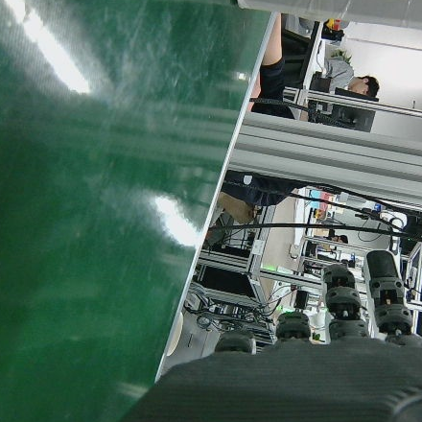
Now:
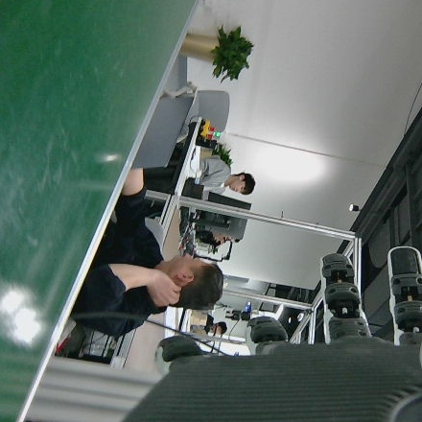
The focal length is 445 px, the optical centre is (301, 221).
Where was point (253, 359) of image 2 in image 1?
on the gripper
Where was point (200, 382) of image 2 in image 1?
on the gripper
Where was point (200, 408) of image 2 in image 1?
on the gripper
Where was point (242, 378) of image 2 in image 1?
on the gripper
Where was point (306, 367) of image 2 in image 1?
on the gripper
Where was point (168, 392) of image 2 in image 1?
on the gripper
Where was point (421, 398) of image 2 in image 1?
on the gripper
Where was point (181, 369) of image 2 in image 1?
on the gripper
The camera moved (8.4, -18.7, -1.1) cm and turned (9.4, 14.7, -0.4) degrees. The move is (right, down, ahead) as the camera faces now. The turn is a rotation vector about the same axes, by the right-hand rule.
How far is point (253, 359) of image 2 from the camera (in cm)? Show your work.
Match in image 1: it moves with the camera, so can't triangulate
Depth ≈ 11.9 cm
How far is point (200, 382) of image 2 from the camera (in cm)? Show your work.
Match in image 1: it moves with the camera, so can't triangulate
Depth ≈ 10.9 cm
